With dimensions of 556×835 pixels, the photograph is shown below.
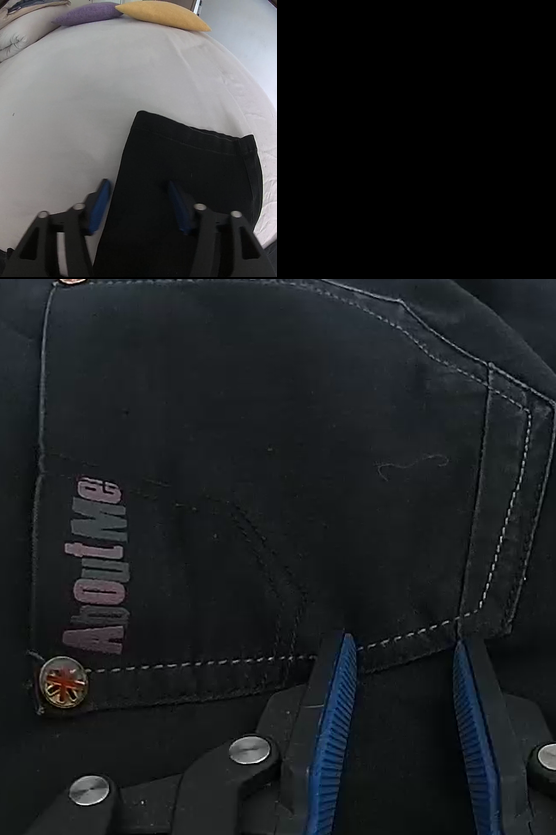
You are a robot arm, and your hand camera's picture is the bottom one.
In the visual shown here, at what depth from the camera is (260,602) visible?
121mm

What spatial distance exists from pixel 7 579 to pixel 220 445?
5.9 centimetres

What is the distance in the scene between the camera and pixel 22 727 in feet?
0.342

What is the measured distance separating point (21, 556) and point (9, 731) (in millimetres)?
38

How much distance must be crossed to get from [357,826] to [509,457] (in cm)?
10.0

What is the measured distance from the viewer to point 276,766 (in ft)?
0.259

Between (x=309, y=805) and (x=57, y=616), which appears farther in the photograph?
(x=57, y=616)

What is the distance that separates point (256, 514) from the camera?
12.4 cm

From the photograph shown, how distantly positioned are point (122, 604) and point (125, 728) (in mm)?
27

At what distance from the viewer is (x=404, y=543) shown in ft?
0.412

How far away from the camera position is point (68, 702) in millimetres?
108

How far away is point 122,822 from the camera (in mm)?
71

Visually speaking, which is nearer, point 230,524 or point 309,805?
point 309,805

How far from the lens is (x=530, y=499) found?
0.127m

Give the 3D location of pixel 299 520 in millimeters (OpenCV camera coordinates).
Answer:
(5, -8, 124)

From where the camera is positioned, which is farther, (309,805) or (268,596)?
(268,596)

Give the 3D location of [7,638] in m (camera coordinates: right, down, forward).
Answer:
(-0.061, 0.018, 0.106)

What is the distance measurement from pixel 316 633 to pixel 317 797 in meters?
0.051

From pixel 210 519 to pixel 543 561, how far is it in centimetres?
8.3

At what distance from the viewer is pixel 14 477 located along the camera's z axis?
0.114 meters

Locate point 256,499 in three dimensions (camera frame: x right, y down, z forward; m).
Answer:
(-0.005, -0.013, 0.124)
